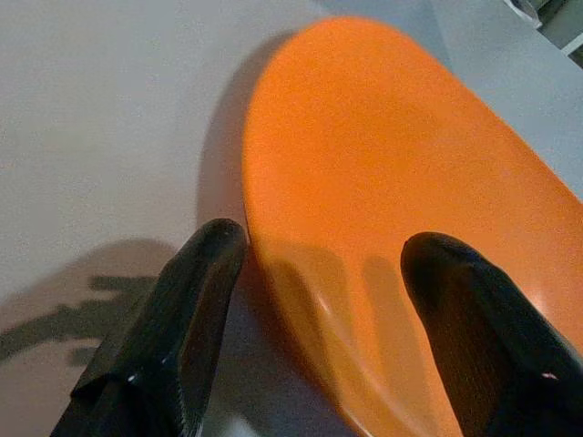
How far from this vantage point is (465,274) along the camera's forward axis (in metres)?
0.076

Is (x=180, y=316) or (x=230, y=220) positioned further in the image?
(x=230, y=220)

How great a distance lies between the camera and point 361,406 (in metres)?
0.091

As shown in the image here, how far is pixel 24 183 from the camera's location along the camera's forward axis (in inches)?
3.80

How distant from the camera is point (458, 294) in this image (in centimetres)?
7.6

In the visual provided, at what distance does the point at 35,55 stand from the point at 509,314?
5.83 inches

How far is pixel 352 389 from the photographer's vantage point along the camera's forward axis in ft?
0.303

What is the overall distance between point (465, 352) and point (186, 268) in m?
0.058

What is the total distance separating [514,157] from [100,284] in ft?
0.813

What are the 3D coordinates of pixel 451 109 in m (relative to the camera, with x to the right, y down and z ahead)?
(0.098, -0.067, 0.227)

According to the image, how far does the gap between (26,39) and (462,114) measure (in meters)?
0.223

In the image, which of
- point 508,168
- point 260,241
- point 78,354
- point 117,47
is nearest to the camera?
point 78,354

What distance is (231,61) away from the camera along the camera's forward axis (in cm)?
16.2

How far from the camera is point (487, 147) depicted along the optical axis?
23.4cm

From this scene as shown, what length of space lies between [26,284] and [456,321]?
97 millimetres

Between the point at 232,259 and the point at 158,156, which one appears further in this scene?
the point at 158,156

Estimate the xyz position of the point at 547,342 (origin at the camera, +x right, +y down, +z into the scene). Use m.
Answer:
(0.042, 0.021, 0.060)

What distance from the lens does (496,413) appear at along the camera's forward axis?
6.3 centimetres

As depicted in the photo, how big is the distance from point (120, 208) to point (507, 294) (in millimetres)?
99

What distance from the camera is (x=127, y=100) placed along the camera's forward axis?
0.126 meters

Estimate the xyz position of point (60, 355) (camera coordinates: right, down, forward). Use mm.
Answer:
(-53, 32, 84)

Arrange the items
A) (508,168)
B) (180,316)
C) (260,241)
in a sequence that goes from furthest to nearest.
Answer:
1. (508,168)
2. (260,241)
3. (180,316)

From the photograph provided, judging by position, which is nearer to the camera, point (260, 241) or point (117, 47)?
point (260, 241)
